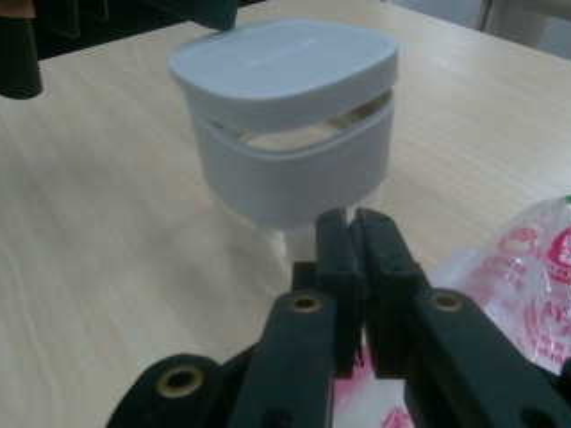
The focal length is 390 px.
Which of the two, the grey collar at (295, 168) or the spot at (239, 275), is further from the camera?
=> the spot at (239, 275)
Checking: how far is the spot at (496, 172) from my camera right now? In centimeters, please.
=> 27.0 cm
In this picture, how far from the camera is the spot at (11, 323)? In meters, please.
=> 0.210 m
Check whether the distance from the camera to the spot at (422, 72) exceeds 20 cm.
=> yes
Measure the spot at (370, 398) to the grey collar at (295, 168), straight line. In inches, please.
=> 4.3 in
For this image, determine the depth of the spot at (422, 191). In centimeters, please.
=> 26.0 cm
